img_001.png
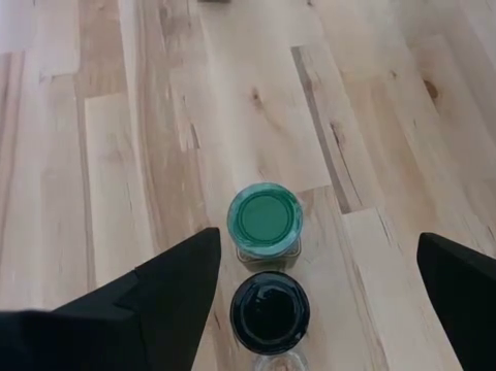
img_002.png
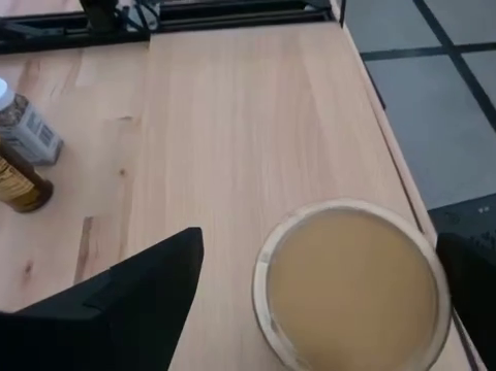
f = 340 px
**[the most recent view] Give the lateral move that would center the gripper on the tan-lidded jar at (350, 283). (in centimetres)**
right 0.8 centimetres

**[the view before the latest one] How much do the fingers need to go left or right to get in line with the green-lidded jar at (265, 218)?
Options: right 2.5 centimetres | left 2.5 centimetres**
left 2.5 centimetres

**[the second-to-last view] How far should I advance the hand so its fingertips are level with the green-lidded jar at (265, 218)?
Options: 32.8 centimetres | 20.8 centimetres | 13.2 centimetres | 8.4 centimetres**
8.4 centimetres

